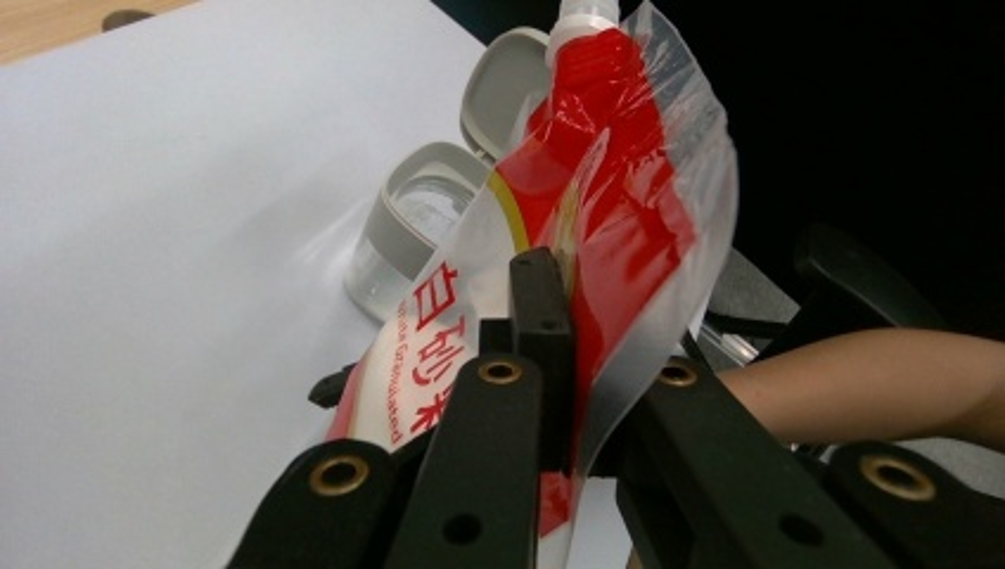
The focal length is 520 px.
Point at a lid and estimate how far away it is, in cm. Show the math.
Position in the image: (508, 88)
Endpoints: (472, 147), (539, 32)
Apparent size = sqrt((539 - 472)^2 + (147 - 32)^2) = 133 px
Real size: about 7.7 cm
Distance from the camera = focal length * real size / apparent size = 520 * 7.7 / 133 = 30.1 cm
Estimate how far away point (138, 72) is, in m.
0.352
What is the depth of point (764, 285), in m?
1.667
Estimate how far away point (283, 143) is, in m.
0.377
